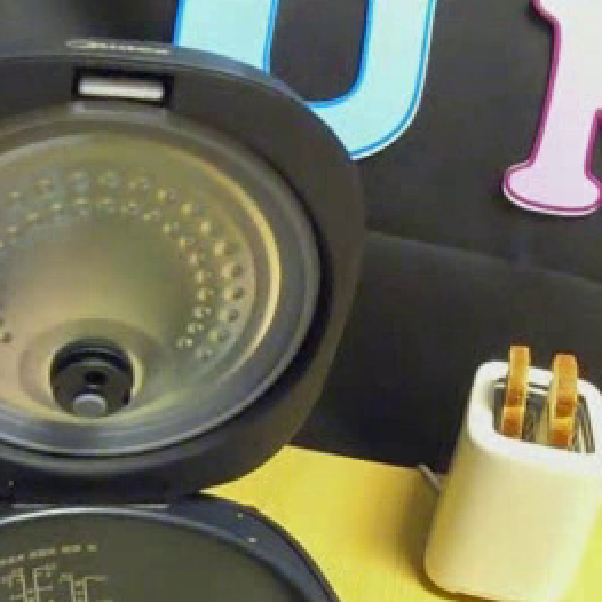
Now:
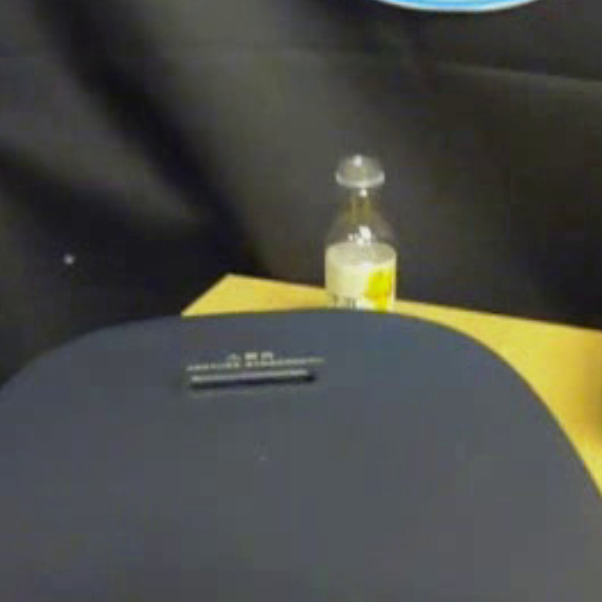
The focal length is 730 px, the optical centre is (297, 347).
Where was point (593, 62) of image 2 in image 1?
[407, 220]
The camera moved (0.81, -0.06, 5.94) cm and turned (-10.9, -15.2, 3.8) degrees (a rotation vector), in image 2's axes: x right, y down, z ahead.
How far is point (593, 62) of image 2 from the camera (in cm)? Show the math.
In image 1: (407, 220)
Lens distortion: too large to triangulate
Estimated depth ~ 60.5 cm
